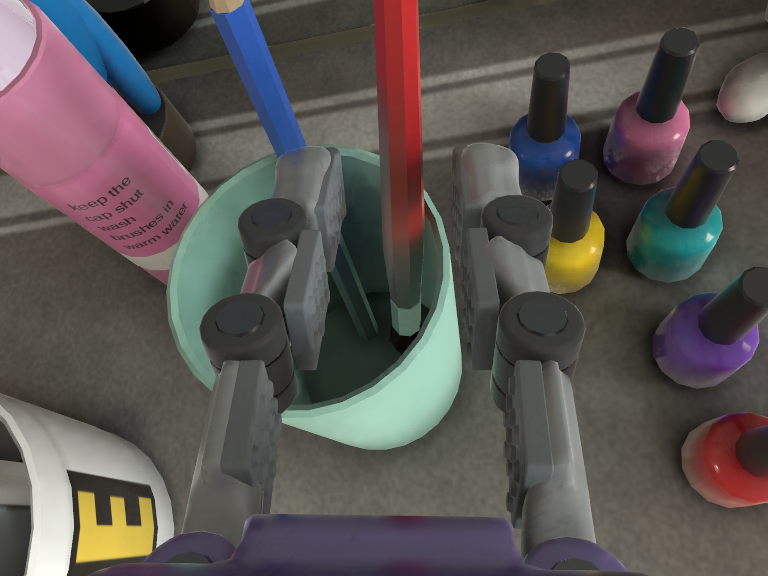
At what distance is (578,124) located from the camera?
28.2 cm

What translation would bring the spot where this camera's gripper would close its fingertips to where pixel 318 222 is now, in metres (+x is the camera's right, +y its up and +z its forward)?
(-0.015, -0.002, -0.008)

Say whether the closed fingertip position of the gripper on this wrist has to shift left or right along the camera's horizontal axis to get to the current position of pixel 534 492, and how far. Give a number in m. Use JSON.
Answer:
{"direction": "right", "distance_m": 0.017}

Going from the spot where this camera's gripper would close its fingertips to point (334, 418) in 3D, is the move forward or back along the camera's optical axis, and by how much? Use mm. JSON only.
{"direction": "forward", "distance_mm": 27}

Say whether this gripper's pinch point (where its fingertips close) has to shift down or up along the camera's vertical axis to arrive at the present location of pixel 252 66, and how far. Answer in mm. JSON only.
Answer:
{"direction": "up", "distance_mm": 35}

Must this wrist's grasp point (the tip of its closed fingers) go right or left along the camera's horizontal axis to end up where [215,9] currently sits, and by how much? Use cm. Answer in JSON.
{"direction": "left", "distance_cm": 3.7}

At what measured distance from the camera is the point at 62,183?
0.637ft

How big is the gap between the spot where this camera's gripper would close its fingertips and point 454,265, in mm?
142

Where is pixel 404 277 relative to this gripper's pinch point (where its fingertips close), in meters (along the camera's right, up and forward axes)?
(0.003, -0.011, 0.051)

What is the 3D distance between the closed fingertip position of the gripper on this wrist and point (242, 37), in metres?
0.050

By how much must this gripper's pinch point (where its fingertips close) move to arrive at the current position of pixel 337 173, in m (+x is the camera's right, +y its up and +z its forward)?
(-0.012, 0.010, 0.005)

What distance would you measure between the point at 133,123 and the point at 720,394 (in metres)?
0.228

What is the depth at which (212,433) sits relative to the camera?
84 millimetres

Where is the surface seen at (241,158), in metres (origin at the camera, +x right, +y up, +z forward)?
(-0.070, 0.063, 0.308)

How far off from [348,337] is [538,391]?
7.10 inches

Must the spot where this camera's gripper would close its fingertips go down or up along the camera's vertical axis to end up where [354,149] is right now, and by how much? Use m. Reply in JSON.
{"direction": "up", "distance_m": 0.023}

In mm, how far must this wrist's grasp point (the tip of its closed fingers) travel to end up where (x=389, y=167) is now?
12

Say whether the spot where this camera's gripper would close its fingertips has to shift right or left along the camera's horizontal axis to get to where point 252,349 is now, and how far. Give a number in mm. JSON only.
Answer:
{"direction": "left", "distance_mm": 22}

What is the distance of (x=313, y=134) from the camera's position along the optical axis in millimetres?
306

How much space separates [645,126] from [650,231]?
42 mm
